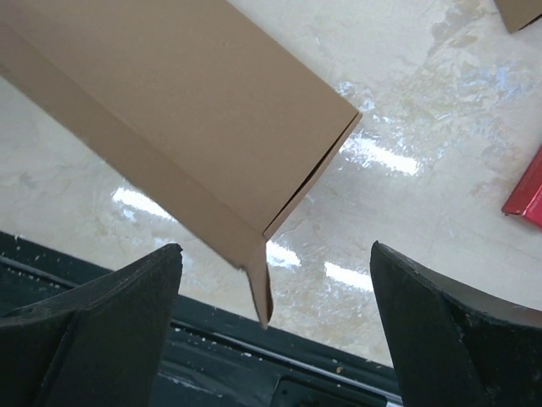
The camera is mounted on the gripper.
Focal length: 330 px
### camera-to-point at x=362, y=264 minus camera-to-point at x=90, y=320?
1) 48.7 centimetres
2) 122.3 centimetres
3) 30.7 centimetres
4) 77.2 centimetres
3

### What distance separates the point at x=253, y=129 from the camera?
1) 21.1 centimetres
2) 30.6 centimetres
2

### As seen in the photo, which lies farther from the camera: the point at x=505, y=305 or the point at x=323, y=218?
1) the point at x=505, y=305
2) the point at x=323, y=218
2

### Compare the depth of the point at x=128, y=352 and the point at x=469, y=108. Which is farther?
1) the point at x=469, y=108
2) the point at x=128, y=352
1

